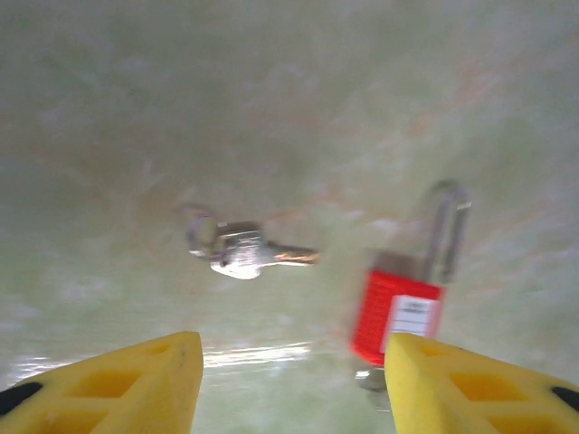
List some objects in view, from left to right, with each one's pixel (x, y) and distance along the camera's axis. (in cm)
- silver key: [247, 250]; 16.3 cm
- red padlock: [397, 299]; 17.8 cm

